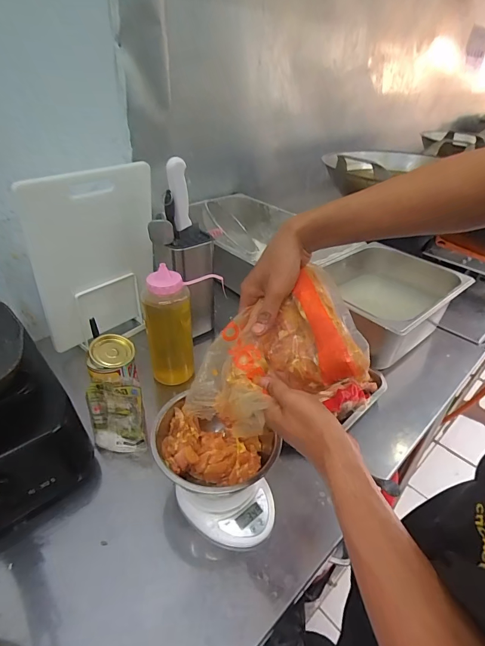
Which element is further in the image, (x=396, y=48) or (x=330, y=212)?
(x=396, y=48)

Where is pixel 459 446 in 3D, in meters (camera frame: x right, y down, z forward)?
(1.038, 0.592, 1.730)

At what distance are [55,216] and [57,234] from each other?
0.04 meters

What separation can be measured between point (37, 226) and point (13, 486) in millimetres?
430

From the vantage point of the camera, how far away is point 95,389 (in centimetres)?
55.2

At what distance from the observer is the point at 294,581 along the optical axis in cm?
45.0

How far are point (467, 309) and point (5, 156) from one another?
116.8cm

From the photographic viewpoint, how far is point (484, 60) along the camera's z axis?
2122 mm

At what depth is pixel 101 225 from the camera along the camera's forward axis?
0.69 meters

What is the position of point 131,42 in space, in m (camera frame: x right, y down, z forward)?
(-0.235, -0.593, 0.764)

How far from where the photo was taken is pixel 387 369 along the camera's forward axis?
0.76m

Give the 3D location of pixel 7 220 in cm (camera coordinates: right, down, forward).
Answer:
(-47.4, -20.8, 73.1)

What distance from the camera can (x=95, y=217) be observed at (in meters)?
0.68

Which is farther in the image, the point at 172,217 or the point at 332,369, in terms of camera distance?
the point at 172,217

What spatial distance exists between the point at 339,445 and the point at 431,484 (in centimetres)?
145.0

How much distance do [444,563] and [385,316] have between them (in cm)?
70.6

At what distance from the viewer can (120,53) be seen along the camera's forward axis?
76.2 cm

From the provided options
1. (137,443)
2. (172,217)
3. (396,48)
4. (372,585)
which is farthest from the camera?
(396,48)

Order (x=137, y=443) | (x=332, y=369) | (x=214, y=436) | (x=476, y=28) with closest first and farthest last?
(x=332, y=369) < (x=214, y=436) < (x=137, y=443) < (x=476, y=28)

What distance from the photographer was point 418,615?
0.804ft

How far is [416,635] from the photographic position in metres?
0.24

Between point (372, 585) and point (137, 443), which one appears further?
point (137, 443)

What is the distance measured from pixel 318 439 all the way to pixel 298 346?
11.9 cm
